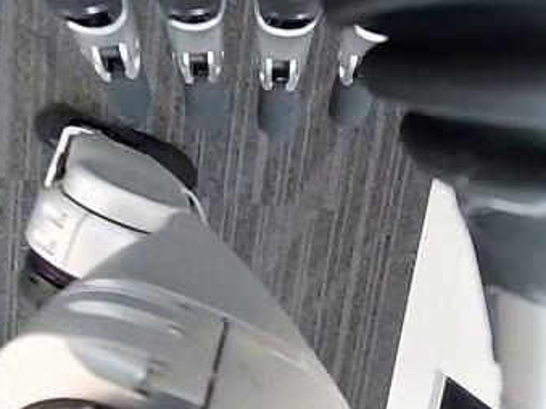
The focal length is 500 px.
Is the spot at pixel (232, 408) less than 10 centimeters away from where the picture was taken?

yes

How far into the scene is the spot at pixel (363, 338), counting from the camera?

73.5 centimeters

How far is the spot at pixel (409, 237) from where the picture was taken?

72.8 centimeters

